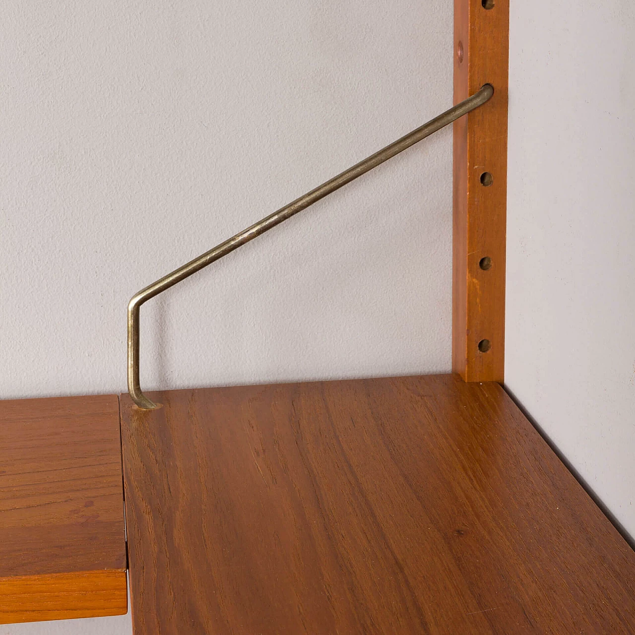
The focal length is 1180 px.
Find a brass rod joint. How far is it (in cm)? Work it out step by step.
Position in the image: (272, 223)
Opposite edges: (127, 340), (488, 84)
Apparent size = √((488 - 127)² + (340 - 84)²) = 443 px
Physical size ≈ 25.0 cm
Depth = focal length · physical size / apparent size = 1180 · 25.0 / 443 = 66.6 cm
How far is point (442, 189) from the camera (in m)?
0.718
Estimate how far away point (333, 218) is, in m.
0.713
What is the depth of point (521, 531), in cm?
55.9
